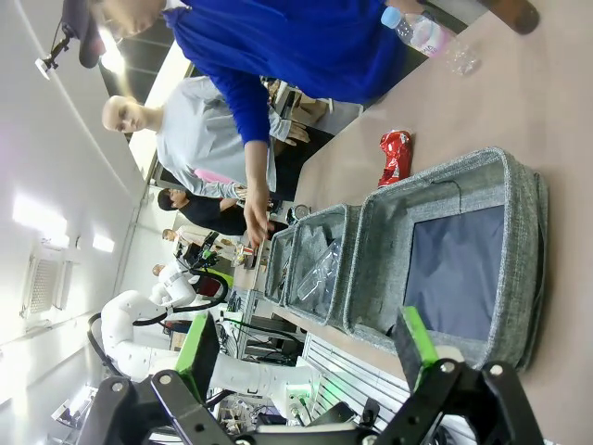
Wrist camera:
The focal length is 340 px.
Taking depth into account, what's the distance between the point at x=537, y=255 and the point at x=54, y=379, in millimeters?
3902 millimeters.
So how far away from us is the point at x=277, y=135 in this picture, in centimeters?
125.6 centimeters.
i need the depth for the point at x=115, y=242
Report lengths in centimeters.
439.2 centimeters.
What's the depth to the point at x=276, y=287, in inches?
43.6 inches.
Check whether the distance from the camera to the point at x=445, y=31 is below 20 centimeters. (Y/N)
N.
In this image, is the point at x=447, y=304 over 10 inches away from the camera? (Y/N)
Y.
